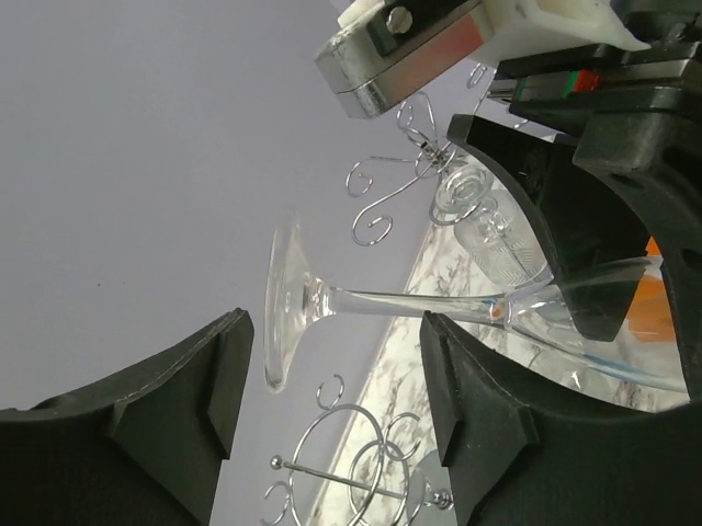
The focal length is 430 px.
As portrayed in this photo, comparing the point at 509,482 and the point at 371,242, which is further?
the point at 371,242

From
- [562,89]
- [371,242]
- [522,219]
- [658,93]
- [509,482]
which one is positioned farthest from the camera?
[371,242]

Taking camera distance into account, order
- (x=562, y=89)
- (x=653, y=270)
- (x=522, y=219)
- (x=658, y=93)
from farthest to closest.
1. (x=522, y=219)
2. (x=653, y=270)
3. (x=562, y=89)
4. (x=658, y=93)

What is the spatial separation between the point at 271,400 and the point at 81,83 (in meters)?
0.548

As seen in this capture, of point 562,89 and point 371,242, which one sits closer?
point 562,89

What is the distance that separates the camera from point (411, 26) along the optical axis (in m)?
0.104

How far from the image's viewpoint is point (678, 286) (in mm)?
121

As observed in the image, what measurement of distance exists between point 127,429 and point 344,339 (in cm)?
76.4

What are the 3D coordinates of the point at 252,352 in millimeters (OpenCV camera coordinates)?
(-169, 139, 713)

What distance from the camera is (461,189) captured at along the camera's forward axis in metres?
0.378

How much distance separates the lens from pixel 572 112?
0.112 m

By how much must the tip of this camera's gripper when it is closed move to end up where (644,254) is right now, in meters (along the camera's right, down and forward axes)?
(0.134, -0.025, 0.037)

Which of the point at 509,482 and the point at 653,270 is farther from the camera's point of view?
the point at 653,270

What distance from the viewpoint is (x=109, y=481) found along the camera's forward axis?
0.064 metres

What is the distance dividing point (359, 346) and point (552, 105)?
755mm

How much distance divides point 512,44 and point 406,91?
0.038 metres

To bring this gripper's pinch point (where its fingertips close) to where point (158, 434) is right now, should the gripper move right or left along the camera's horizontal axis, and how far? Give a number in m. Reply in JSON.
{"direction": "left", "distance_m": 0.030}

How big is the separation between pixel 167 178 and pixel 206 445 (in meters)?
0.605

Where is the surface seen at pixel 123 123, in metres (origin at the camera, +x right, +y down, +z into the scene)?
(-0.323, -0.203, 0.595)

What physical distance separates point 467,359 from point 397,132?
0.864 m

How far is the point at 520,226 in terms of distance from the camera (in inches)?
15.23

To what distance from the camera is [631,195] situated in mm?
106

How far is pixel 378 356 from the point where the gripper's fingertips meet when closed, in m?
0.727

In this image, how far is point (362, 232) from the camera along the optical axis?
0.849m

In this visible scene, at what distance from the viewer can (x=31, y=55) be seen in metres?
0.532

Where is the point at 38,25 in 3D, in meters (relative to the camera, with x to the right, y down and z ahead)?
(-0.398, -0.306, 0.537)

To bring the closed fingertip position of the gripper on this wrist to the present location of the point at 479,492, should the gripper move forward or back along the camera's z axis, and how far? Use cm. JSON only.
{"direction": "back", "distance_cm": 6.5}
